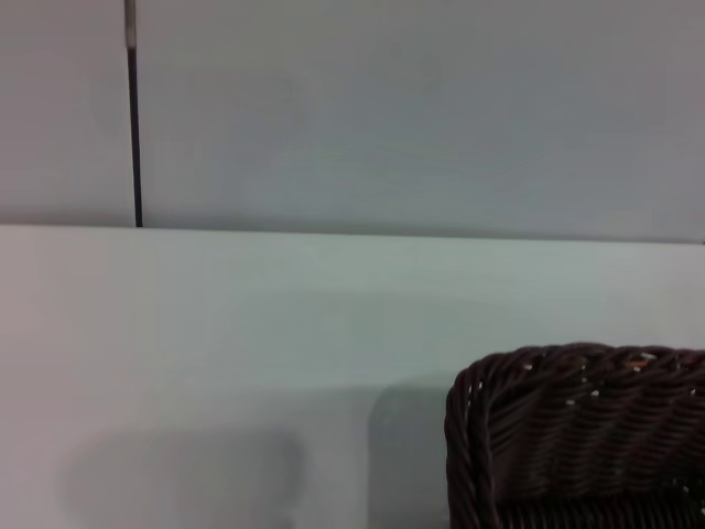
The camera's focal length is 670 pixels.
Q1. Estimate the true distance between the brown basket at column 579, row 435 and the point at column 690, row 392. Report lengths in cm. Leave out the unit.
A1. 5.5

Q2. Quick one: depth of the brown basket at column 579, row 435 (cm)? Leave out the unit.
A2. 31.6

Q3. What depth would a depth sensor at the camera report for the point at column 338, row 17 (cm)? Leave out the unit.
A3. 35.3

Q4. the point at column 343, row 163 vs the point at column 633, row 411, which is further away
A4. point at column 343, row 163

